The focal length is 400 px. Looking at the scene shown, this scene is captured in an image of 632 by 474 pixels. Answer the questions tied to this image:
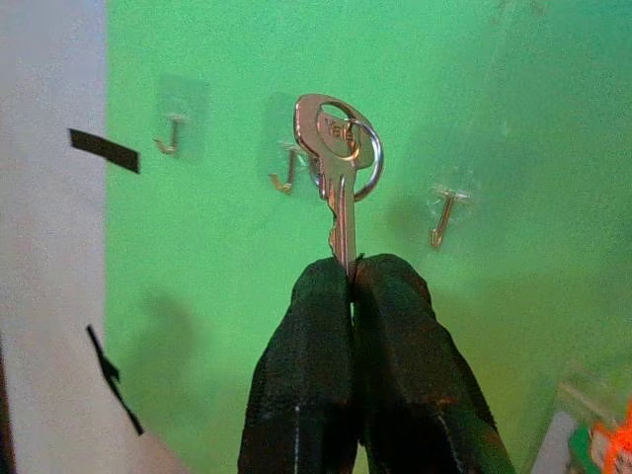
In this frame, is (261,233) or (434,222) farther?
(261,233)

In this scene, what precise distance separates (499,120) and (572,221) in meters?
0.05

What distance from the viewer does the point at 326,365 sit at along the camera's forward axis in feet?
0.21

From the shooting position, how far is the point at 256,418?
6.2cm

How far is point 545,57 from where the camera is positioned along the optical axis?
153 mm

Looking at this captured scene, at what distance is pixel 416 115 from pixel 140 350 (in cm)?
31.9

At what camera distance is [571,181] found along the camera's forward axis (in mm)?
155

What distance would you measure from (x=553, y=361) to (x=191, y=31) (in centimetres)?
26.9

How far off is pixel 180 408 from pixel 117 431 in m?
0.15

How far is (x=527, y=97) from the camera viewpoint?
0.16m

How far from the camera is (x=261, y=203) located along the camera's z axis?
245 mm

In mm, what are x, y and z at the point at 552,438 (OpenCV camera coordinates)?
(103, 90, 173)

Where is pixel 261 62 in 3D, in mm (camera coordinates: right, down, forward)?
(-32, -96, 227)

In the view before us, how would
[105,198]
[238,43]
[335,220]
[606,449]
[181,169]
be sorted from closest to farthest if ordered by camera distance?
1. [335,220]
2. [606,449]
3. [238,43]
4. [181,169]
5. [105,198]

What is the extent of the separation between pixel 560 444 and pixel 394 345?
15.7cm

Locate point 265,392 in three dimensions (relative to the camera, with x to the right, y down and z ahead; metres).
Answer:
(-0.008, 0.026, 0.064)

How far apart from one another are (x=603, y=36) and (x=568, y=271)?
87mm

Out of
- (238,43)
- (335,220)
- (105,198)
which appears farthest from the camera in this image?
(105,198)

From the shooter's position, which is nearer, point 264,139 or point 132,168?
point 264,139

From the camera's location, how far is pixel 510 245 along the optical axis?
6.72 inches

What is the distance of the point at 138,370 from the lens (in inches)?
14.75

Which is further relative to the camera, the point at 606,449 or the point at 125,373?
the point at 125,373

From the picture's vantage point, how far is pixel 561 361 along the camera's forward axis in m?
0.17
